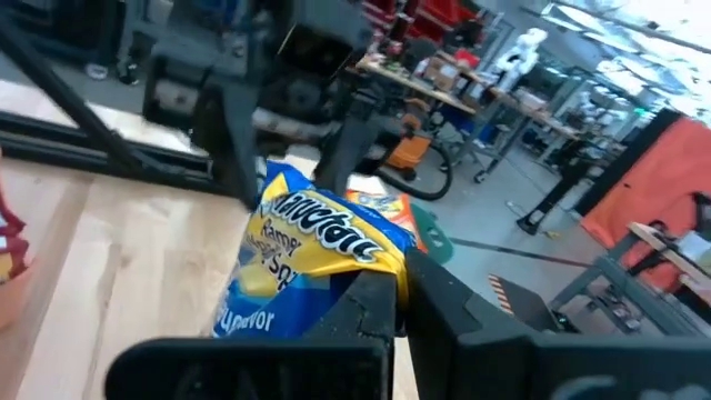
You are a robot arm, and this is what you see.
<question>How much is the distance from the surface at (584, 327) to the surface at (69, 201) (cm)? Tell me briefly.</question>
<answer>Straight-line distance, the surface at (584, 327) to the surface at (69, 201): 318.7 cm.</answer>
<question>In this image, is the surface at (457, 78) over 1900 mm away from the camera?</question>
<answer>yes</answer>
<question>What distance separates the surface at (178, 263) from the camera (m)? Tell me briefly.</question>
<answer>The distance between the lens and the surface at (178, 263) is 0.432 m.</answer>
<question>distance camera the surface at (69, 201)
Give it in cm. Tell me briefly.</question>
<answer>The surface at (69, 201) sits 42.7 cm from the camera.</answer>
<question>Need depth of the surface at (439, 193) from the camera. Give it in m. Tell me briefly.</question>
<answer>The distance from the camera to the surface at (439, 193) is 3.097 m.</answer>
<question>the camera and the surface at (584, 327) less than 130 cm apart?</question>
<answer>no</answer>
